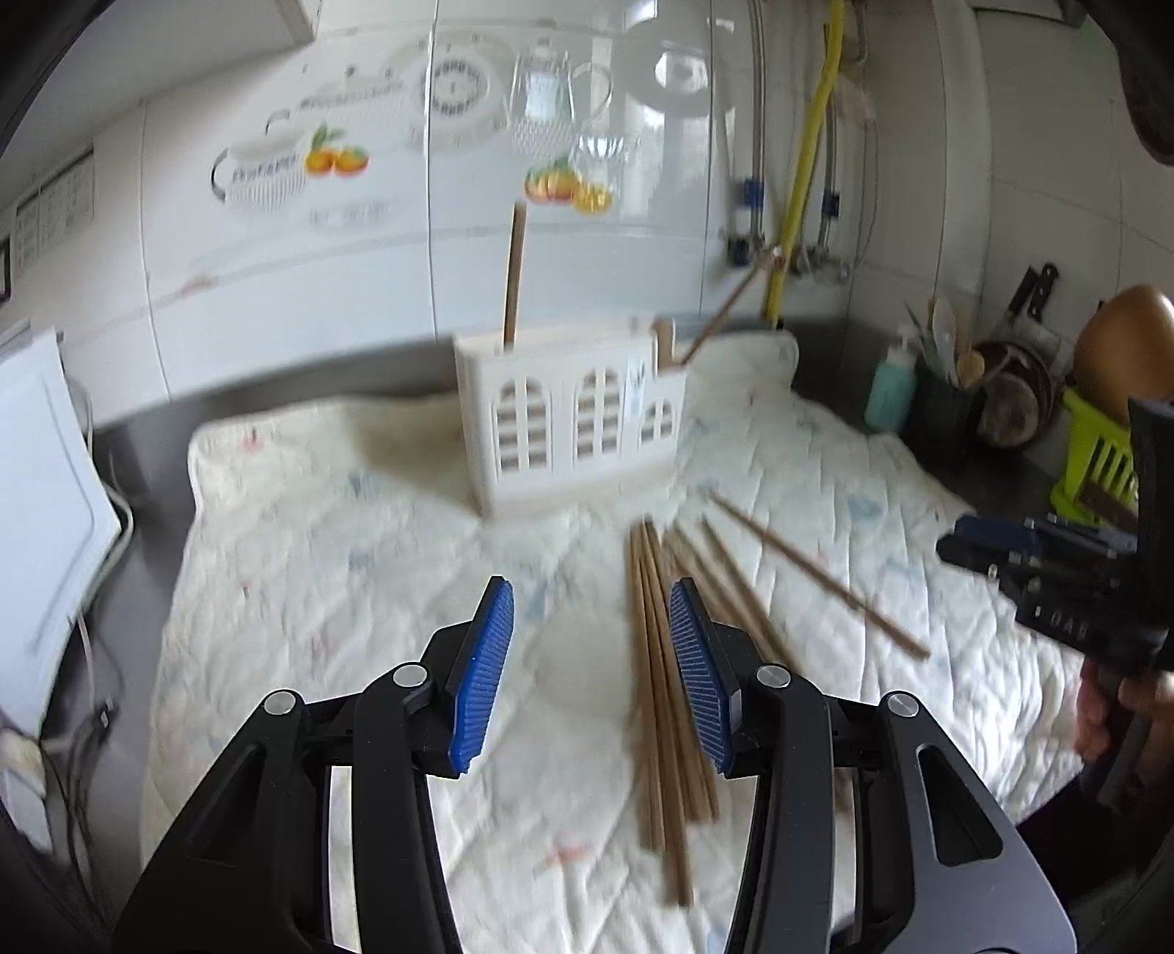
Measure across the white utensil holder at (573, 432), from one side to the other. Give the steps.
Real span ≈ 15.1 cm
Edge pixels: (564, 324), (591, 500)
Apparent span = √((591 − 564)² + (500 − 324)²) = 178 px
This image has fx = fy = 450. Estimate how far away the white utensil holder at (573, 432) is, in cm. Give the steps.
Distance = focal length × real span ÷ apparent span = 450 × 15.1 ÷ 178 = 38.2 cm
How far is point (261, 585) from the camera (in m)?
0.277
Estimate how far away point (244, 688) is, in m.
0.200
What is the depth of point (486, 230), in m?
0.407
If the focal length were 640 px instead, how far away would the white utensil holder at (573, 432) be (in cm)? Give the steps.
Distance = focal length × real span ÷ apparent span = 640 × 15.1 ÷ 178 = 54.3 cm
